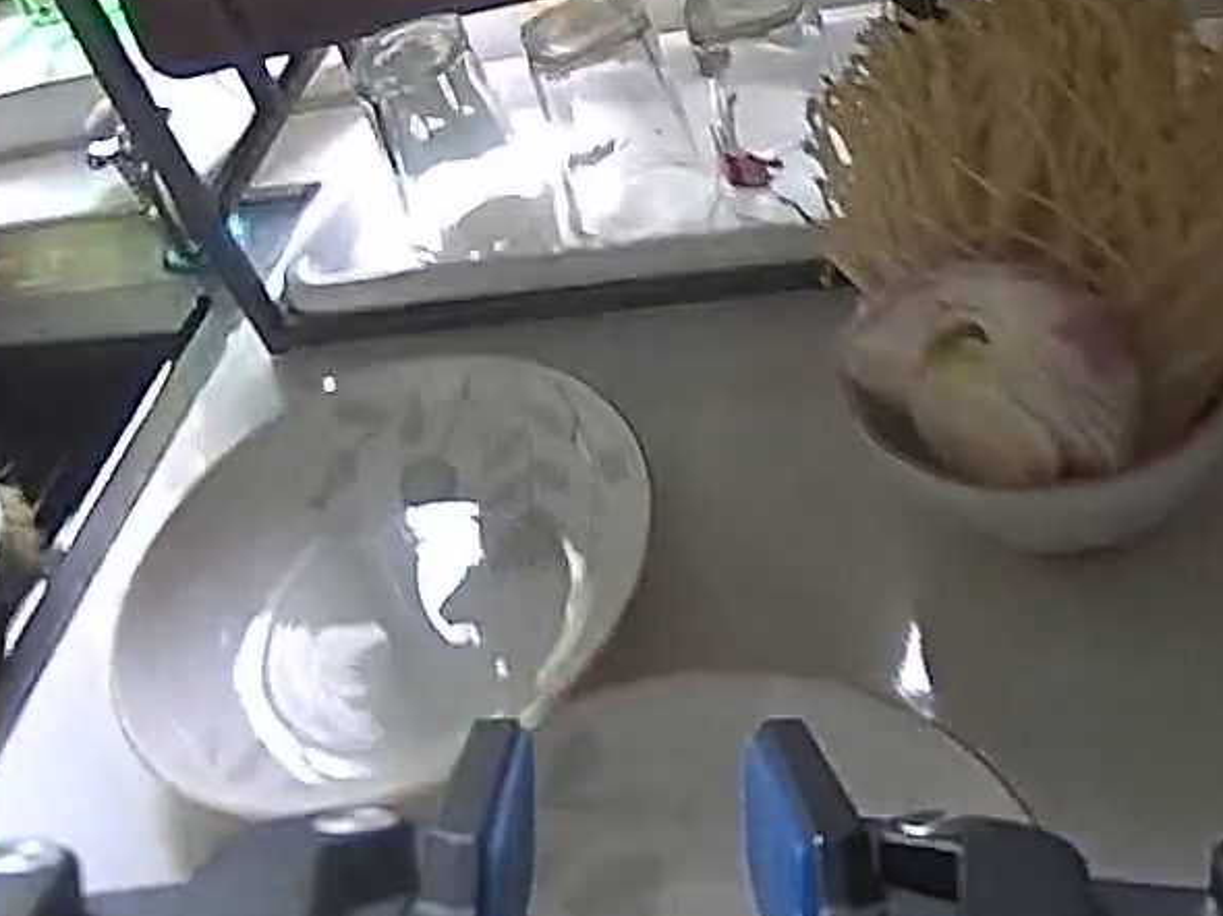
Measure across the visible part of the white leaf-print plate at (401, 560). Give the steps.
Actual size ≈ 18.4 cm
Opposite edges: (150, 766), (611, 406)
Apparent size = sqrt((611 - 150)^2 + (766 - 406)^2) = 585 px
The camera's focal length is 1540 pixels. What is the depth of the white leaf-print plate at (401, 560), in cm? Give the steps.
Distance from the camera = focal length * actual size / apparent size = 1540 * 18.4 / 585 = 48.4 cm
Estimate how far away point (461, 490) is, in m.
0.52
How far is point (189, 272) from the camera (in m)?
0.70
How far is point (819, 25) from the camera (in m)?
0.54
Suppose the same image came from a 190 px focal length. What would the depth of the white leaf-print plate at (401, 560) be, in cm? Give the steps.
Distance from the camera = focal length * actual size / apparent size = 190 * 18.4 / 585 = 6.0 cm
